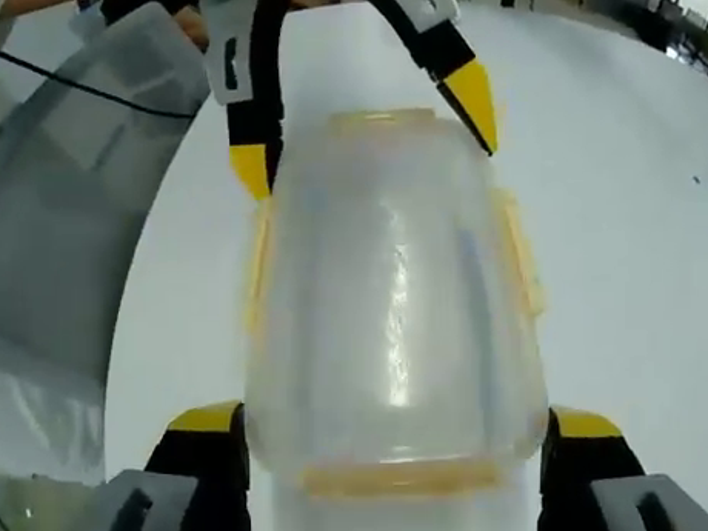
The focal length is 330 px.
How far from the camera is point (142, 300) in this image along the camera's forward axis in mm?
218

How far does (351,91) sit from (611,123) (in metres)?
0.299

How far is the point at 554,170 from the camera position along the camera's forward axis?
0.755 feet

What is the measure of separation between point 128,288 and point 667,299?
43.4 cm

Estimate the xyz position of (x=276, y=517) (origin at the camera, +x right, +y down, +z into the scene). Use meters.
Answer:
(-0.049, 0.142, 0.140)

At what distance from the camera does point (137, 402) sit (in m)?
0.180

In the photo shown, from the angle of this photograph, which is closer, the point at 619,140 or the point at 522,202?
the point at 522,202

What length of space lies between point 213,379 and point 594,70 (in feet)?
1.954

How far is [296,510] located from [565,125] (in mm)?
392

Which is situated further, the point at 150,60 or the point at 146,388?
the point at 150,60

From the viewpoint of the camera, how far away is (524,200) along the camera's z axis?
218mm

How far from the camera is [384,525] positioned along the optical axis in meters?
0.133

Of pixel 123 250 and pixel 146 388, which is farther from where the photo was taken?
pixel 123 250

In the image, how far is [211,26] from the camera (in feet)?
0.388

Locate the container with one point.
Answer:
(390, 308)

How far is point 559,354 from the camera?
163mm

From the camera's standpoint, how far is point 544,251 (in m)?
0.196

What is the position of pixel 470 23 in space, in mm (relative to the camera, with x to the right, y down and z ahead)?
(178, -399, 400)
